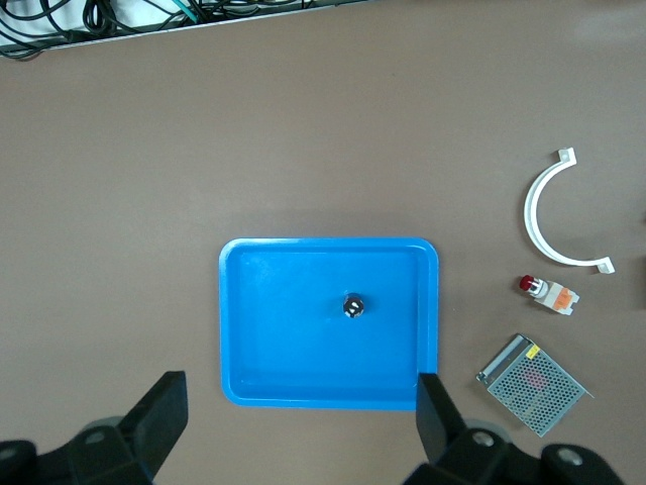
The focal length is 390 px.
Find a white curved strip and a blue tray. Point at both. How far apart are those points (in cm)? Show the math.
White curved strip: at (568, 159), depth: about 57.5 cm
Blue tray: at (295, 353), depth: about 63.0 cm
Gap in the image plane: about 50.8 cm
Depth gap = 63.0 - 57.5 = 5.5 cm
Distance = sqrt(gap in the image plane^2 + depth gap^2) = sqrt(50.8^2 + 5.5^2) = 51.1 cm
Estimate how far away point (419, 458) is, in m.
0.626
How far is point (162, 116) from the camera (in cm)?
62.8
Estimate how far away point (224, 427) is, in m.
0.642
